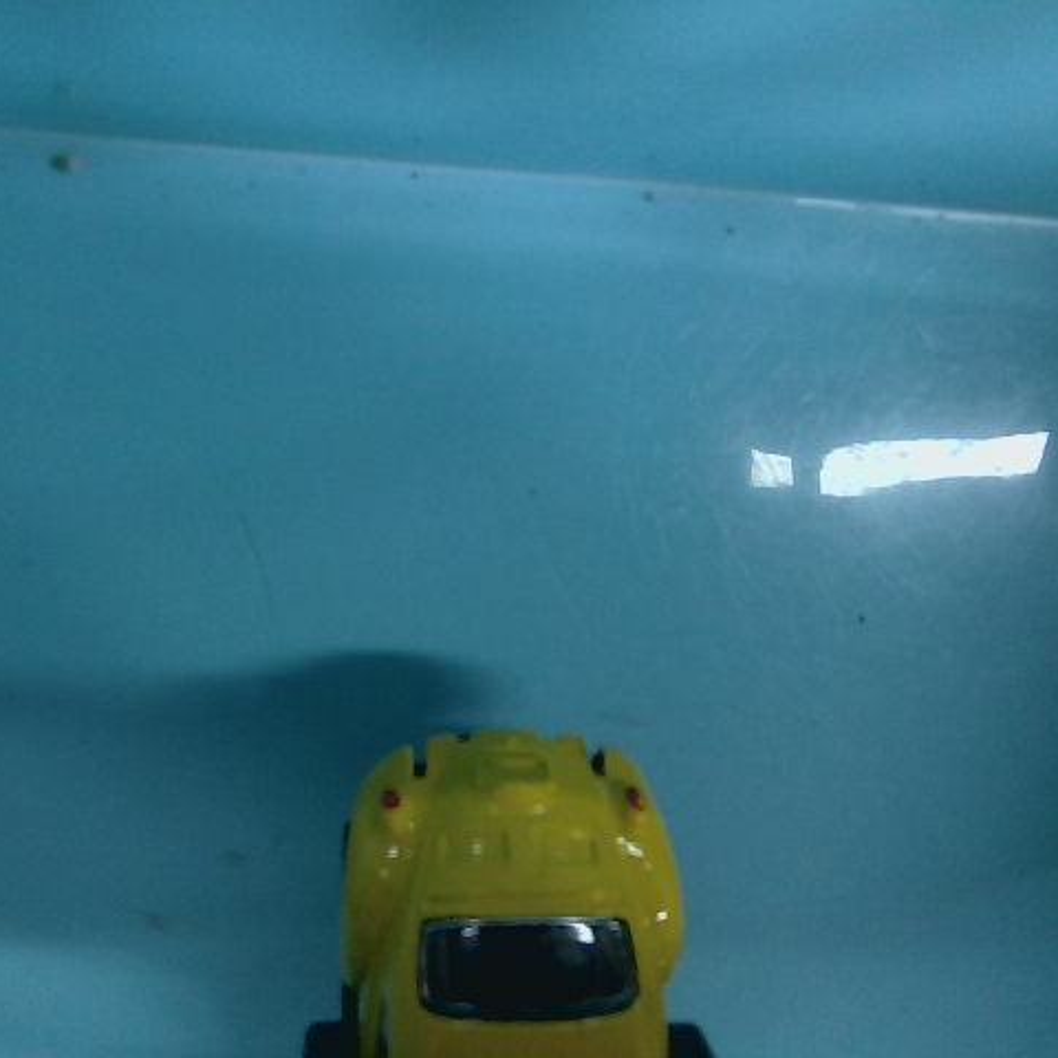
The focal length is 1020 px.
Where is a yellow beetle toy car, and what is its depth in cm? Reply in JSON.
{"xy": [514, 893], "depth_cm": 11.7}
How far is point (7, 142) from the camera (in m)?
0.147
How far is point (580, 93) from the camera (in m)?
0.149
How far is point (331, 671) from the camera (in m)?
0.169
